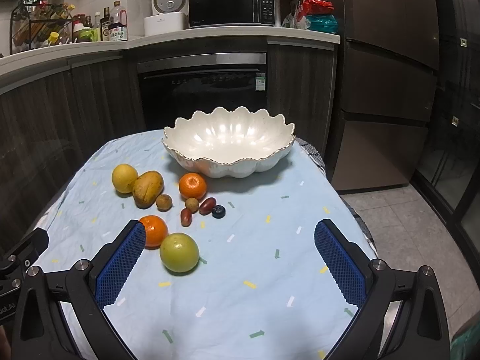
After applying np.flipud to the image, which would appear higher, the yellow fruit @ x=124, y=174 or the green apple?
the green apple
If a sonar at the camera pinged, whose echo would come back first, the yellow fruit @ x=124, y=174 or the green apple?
the green apple
